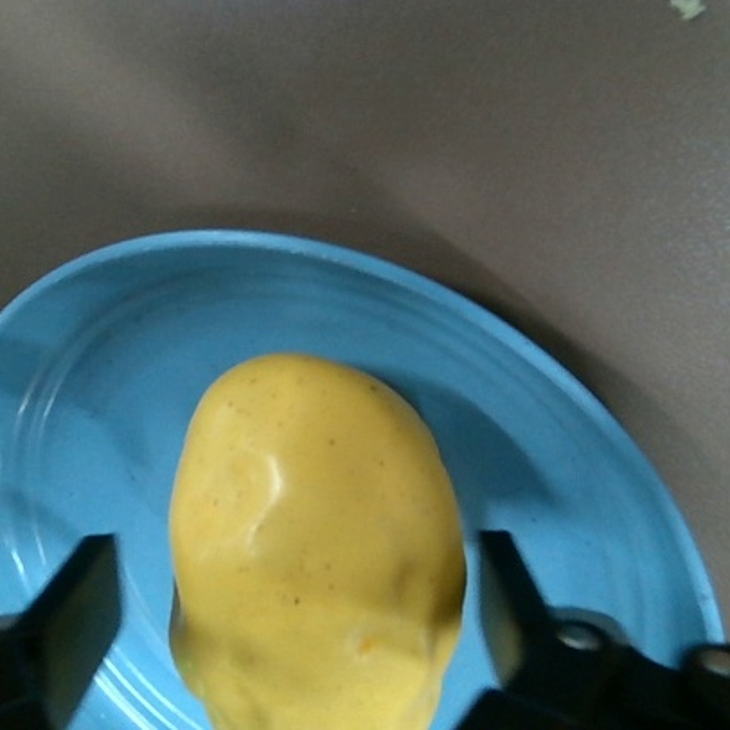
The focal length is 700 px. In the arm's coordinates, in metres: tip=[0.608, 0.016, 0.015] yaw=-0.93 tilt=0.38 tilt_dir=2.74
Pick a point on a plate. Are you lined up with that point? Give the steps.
Plate: pixel (81, 383)
Where the gripper would land: (298, 554)
Error right in the picture ≈ -0.063 m
Error up in the picture ≈ 0.032 m
Picture right, in the arm's axes = (cos(yaw), sin(yaw)) = (cos(-0.93), sin(-0.93)) = (0.598, -0.802)
Picture up, in the arm's axes = (-sin(yaw), cos(yaw)) = (0.802, 0.598)
Move = error right × picture right + error up × picture up = -0.063 × (0.598, -0.802) + 0.032 × (0.802, 0.598) = (-0.012, 0.070) m
Goal = tip + move = (0.608, 0.016) + (-0.012, 0.070) = (0.596, 0.086) m
Distance to move = √((-0.012)² + 0.070²) = 0.071 m
Lined up (within 0.02 m)? 0.071 ≥ 0.02, so no
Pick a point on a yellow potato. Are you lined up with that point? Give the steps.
Yellow potato: pixel (313, 522)
Where the gripper would land: (298, 554)
Error right in the picture ≈ 0.015 m
Error up in the picture ≈ 0.032 m
Picture right, in the arm's axes = (cos(yaw), sin(yaw)) = (cos(-0.93), sin(-0.93)) = (0.598, -0.802)
Picture up, in the arm's axes = (-sin(yaw), cos(yaw)) = (0.802, 0.598)
Move = error right × picture right + error up × picture up = 0.015 × (0.598, -0.802) + 0.032 × (0.802, 0.598) = (0.035, 0.007) m
Goal = tip + move = (0.608, 0.016) + (0.035, 0.007) = (0.643, 0.023) m
Distance to move = √(0.035² + 0.007²) = 0.036 m
Lined up (within 0.02 m)? 0.036 ≥ 0.02, so no
